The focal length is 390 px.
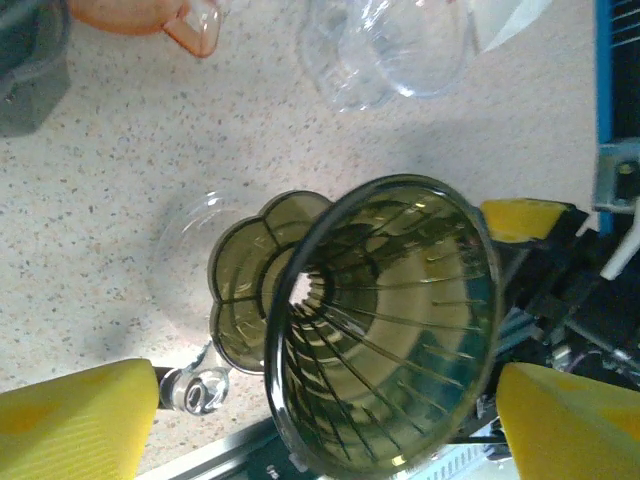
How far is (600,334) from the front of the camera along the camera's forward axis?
0.237m

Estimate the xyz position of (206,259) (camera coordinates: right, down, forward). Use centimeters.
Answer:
(-8.2, 1.4, 28.2)

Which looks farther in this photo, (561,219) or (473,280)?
(561,219)

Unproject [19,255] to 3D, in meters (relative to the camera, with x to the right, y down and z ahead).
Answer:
(-0.176, 0.009, 0.225)

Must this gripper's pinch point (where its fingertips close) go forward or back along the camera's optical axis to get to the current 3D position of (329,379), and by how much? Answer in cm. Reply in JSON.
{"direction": "forward", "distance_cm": 7.3}

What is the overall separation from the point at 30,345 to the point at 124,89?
6.60 inches

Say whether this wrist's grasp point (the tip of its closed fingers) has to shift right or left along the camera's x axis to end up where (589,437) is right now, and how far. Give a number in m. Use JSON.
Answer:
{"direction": "right", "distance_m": 0.041}

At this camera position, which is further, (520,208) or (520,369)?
(520,208)

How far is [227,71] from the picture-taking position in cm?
28.0

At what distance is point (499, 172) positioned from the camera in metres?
0.449

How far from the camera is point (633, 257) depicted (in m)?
0.232

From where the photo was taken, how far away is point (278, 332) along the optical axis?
0.106 meters

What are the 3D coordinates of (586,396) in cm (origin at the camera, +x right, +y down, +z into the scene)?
(4.9, 2.9, 7.1)

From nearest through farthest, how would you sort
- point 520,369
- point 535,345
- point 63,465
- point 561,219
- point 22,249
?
point 63,465 → point 520,369 → point 22,249 → point 561,219 → point 535,345

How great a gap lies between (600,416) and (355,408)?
10.1 cm

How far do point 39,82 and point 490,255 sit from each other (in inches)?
10.23

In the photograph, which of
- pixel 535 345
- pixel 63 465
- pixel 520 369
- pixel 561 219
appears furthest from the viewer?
pixel 535 345

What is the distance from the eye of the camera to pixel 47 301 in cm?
23.4

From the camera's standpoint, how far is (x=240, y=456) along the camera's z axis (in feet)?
1.005

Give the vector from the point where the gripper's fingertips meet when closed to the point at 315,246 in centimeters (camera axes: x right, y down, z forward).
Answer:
(-0.3, -3.2, 1.7)

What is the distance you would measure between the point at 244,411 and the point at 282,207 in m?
0.198

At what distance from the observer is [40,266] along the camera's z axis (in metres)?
0.231

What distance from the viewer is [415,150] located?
0.379 m

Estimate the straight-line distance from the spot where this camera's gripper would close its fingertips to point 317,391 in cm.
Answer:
6.6

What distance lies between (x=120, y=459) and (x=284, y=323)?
4.8cm

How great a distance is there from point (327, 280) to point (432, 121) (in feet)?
0.846

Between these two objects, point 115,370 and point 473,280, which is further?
point 473,280
